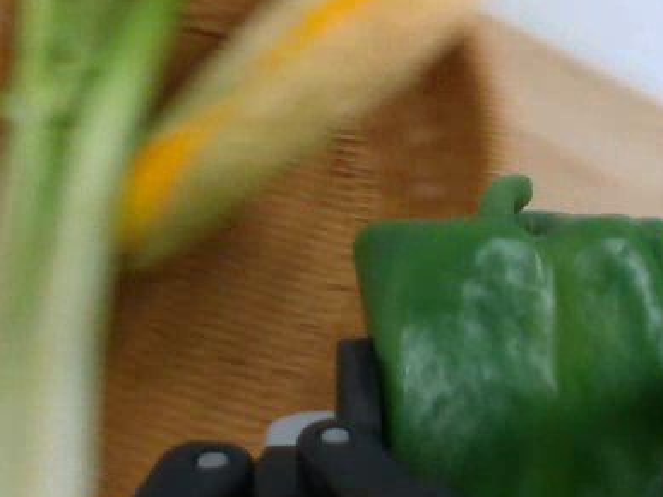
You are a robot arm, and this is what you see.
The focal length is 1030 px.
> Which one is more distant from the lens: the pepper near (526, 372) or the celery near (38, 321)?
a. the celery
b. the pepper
a
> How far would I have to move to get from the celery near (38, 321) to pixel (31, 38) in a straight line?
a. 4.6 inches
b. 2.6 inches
a
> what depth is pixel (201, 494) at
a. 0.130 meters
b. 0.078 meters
a
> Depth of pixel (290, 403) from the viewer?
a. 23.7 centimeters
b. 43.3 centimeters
b
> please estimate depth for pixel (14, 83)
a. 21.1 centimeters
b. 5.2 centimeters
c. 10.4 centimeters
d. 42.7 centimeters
d
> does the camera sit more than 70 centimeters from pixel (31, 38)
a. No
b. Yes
a
